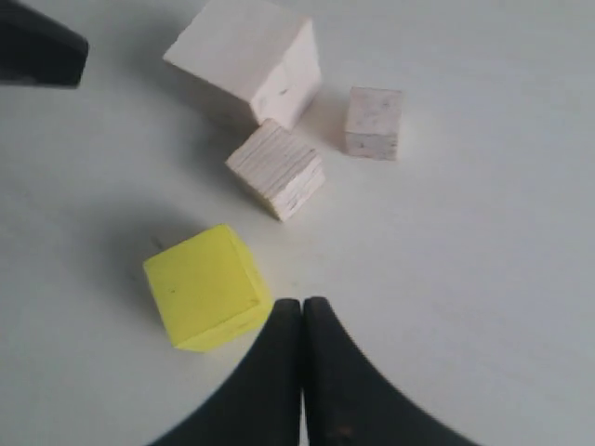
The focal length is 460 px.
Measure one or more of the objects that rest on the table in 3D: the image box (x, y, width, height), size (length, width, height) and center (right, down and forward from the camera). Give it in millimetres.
- wooden block: [226, 119, 98, 102]; [52, 51, 51]; [-14, -36, 346] mm
- wooden block: [345, 87, 58, 73]; [42, 37, 40]; [59, -74, 353] mm

